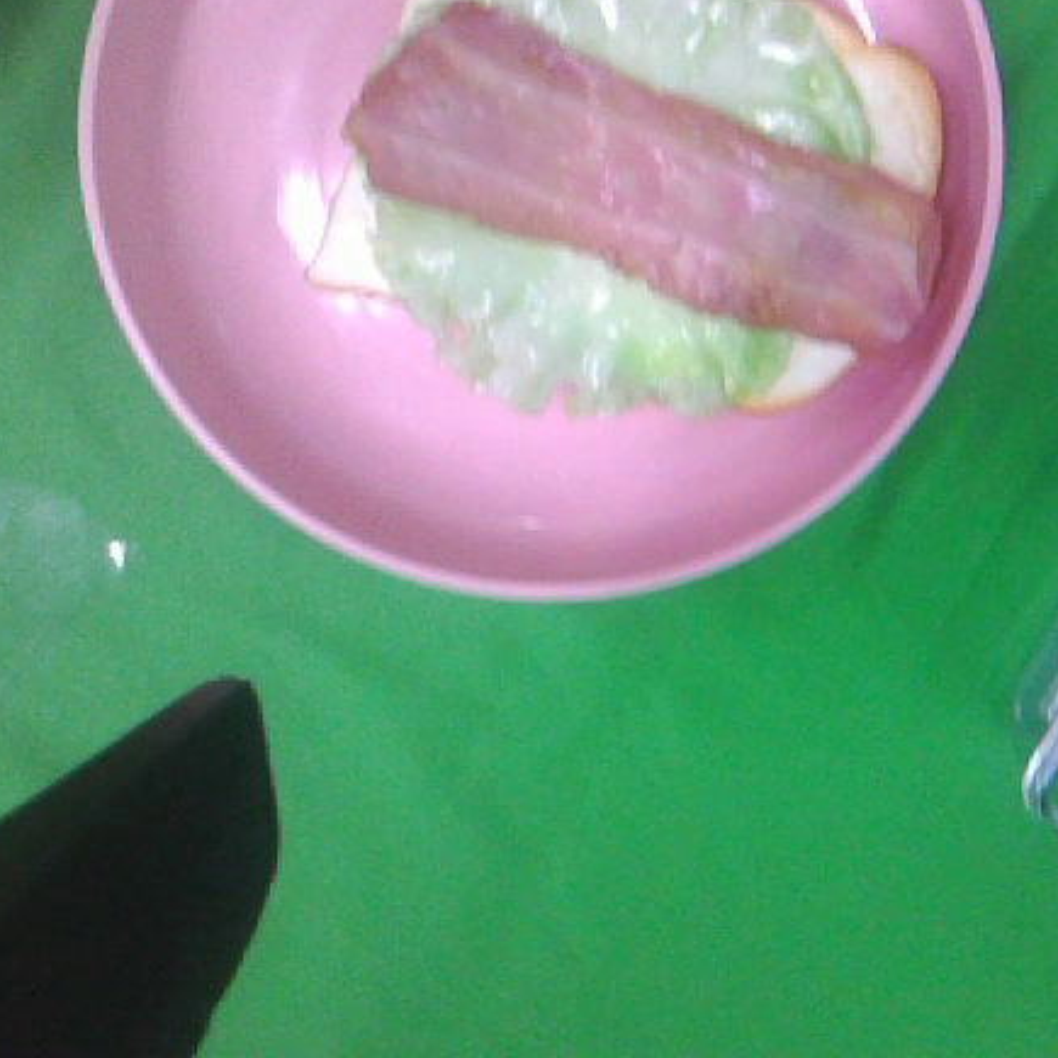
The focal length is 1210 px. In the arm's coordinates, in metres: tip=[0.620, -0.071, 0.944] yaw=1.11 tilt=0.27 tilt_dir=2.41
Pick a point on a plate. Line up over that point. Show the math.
Plate: at (244, 18)
Going straight down, the gripper lands at: (641, 480)
Gap right in the image ≈ -0.092 m
Gap up in the image ≈ 0.109 m
Image right, in the arm's axes = (cos(yaw), sin(yaw)) = (cos(1.11), sin(1.11)) = (0.445, 0.896)
Image up, in the arm's axes = (-sin(yaw), cos(yaw)) = (-0.896, 0.445)
Move = gap right × image right + gap up × image up = -0.092 × (0.445, 0.896) + 0.109 × (-0.896, 0.445) = (-0.139, -0.034) m
New position = tip + move = (0.620, -0.071) + (-0.139, -0.034) = (0.481, -0.105) m
Distance to move = √((-0.139)² + (-0.034)²) = 0.143 m
Lined up already (within 0.02 m)? 0.143 ≥ 0.02, so no
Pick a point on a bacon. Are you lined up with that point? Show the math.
Bacon: at (494, 122)
Going straight down, the gripper lands at: (641, 480)
Gap right in the image ≈ -0.034 m
Gap up in the image ≈ 0.084 m
Image right, in the arm's axes = (cos(yaw), sin(yaw)) = (cos(1.11), sin(1.11)) = (0.445, 0.896)
Image up, in the arm's axes = (-sin(yaw), cos(yaw)) = (-0.896, 0.445)
Move = gap right × image right + gap up × image up = -0.034 × (0.445, 0.896) + 0.084 × (-0.896, 0.445) = (-0.090, 0.007) m
New position = tip + move = (0.620, -0.071) + (-0.090, 0.007) = (0.530, -0.064) m
Distance to move = √((-0.090)² + 0.007²) = 0.090 m
Lined up (within 0.02 m)? 0.090 ≥ 0.02, so no
